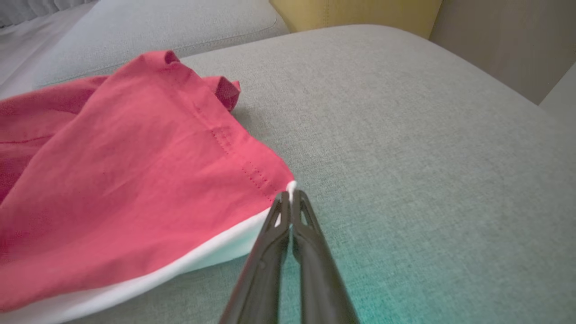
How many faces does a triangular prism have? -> Five
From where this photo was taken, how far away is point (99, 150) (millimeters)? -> 128 mm
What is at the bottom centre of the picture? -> A gripper
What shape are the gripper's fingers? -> Long, narrowing toward the tips
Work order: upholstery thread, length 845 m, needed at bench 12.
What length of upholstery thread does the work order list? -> The work order lists 845 m of upholstery thread.
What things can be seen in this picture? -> Fabric, gripper, cushioned surface, cushions
